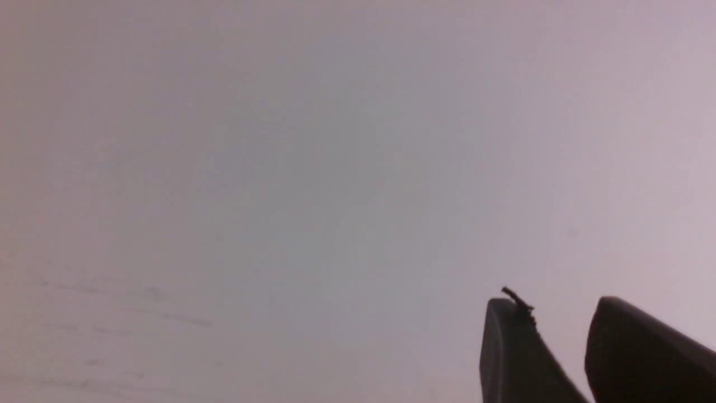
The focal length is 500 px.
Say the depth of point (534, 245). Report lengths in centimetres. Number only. 43.9
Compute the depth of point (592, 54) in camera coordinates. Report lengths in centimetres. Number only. 43.3
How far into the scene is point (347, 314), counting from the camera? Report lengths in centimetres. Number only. 42.2
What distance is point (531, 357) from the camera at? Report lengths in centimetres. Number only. 9.2
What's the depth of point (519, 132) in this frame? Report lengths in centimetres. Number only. 43.1
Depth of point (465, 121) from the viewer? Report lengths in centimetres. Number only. 42.4
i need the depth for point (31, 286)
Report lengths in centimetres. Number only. 39.0
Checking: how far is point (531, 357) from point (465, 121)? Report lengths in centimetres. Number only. 35.1
